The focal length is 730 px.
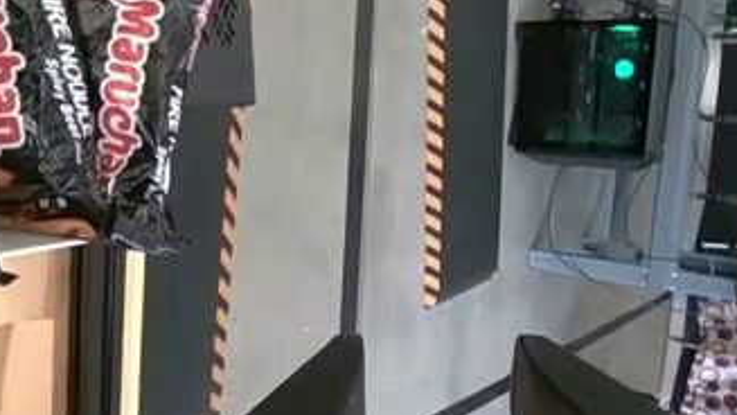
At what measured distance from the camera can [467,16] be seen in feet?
7.406

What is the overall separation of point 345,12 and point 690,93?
1409 mm

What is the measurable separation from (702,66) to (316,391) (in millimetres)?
2808

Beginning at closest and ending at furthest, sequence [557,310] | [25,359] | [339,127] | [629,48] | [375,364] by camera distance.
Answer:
[25,359]
[339,127]
[375,364]
[629,48]
[557,310]

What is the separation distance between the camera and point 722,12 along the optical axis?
9.117ft

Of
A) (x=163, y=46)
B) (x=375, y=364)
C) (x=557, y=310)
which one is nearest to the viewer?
(x=163, y=46)

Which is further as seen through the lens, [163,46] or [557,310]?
[557,310]

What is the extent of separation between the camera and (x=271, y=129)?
1652 millimetres

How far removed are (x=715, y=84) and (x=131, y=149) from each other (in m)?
2.883

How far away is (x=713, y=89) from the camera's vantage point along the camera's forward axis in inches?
108.41

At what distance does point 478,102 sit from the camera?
236.7 cm

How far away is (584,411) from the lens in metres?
0.080

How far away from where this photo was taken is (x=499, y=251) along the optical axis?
261.5 centimetres

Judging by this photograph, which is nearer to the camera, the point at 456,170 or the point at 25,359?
the point at 25,359

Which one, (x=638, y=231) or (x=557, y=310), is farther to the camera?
(x=557, y=310)

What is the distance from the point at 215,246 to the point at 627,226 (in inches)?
71.98

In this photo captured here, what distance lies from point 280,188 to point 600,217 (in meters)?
1.616

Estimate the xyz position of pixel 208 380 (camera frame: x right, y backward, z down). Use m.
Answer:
(-0.344, -1.548, 0.371)

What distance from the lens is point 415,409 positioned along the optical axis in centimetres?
229.4

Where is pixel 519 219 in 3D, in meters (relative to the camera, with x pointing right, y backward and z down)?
(0.569, -2.741, 0.048)

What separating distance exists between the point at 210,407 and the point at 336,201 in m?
0.603

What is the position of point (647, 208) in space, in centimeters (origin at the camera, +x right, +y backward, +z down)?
(106.2, -275.6, 0.5)

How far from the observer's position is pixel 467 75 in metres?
2.295
